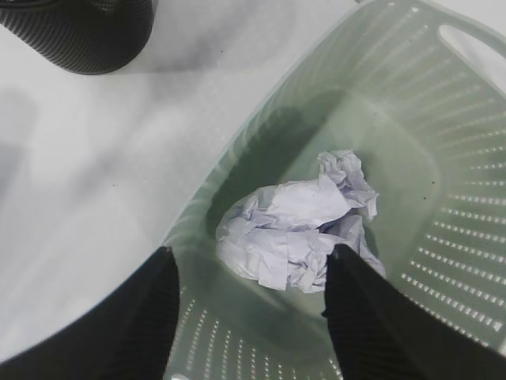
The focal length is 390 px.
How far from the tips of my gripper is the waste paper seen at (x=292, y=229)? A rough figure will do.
about 10 cm
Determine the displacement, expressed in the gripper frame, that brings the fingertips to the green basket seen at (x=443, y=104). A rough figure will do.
right: 12 cm, up: 1 cm, forward: 13 cm
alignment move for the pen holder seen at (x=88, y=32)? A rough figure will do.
left: 8 cm, up: 6 cm
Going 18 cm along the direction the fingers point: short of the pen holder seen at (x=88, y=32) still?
no
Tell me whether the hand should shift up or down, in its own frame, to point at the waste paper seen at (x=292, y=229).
down
